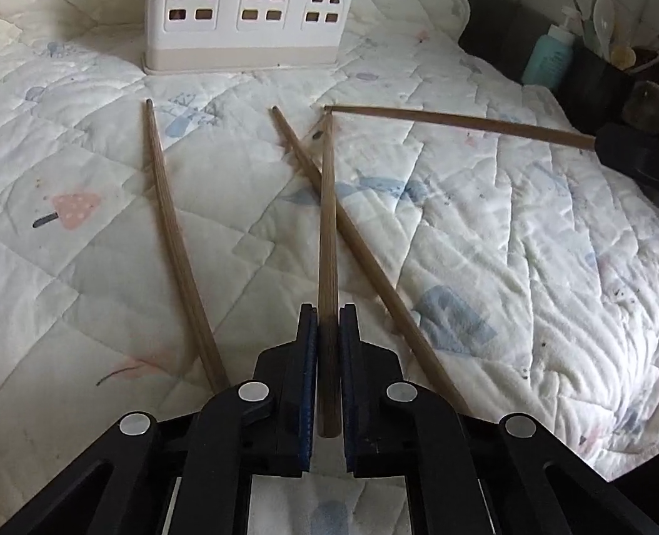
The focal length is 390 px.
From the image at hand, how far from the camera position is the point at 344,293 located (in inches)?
6.66

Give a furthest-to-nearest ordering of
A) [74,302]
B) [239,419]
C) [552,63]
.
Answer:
[552,63]
[74,302]
[239,419]

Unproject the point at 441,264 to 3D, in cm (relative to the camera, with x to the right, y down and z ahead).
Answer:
(5.8, -0.1, 19.4)

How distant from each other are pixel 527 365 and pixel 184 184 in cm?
19.3

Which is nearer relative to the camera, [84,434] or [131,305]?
[84,434]

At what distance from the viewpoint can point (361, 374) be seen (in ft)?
0.293

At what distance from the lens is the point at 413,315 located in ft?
0.553

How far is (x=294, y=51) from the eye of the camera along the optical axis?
1.025 feet

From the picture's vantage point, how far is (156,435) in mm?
68

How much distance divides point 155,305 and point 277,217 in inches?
3.00

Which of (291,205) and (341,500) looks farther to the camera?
(291,205)

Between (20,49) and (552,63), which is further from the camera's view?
(552,63)

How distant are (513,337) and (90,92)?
0.323 meters

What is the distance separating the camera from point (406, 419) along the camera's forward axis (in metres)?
0.075

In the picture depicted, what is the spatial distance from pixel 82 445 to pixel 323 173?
6.70 inches

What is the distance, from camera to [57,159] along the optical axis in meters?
0.178

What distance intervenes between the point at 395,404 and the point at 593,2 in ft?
2.351

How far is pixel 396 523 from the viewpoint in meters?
0.109

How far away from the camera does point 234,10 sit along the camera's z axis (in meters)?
0.255

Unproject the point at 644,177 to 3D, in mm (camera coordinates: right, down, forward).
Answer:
(119, -29, 106)

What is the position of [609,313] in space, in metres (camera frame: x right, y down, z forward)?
(0.173, 0.035, 0.193)

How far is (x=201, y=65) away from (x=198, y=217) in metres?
0.183

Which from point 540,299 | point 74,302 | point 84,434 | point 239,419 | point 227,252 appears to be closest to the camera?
point 239,419
